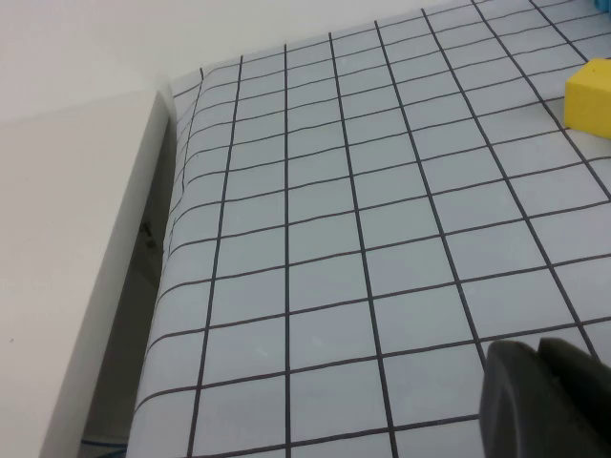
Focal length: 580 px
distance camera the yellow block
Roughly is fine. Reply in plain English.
The camera is separated from the yellow block by 368 millimeters.
